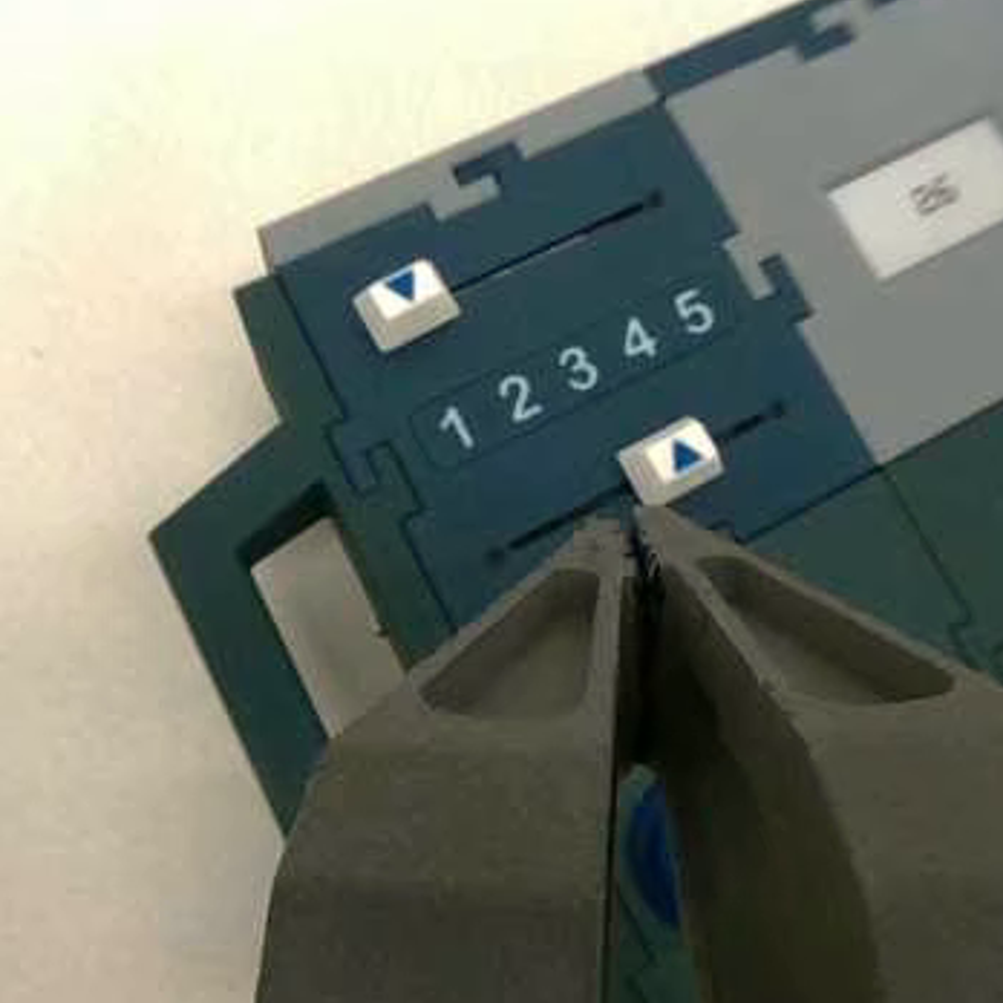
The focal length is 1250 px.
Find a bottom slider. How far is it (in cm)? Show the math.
Location: (675, 459)
Edges: (629, 485), (714, 442)
Span in the image = sqrt((714 - 629)^2 + (485 - 442)^2) = 95 px
Actual span: about 2.0 cm
Distance from the camera = focal length * actual span / span in the image = 1250 * 2.0 / 95 = 26.3 cm
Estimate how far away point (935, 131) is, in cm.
30.6
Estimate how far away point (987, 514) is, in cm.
27.7
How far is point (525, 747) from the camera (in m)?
0.082
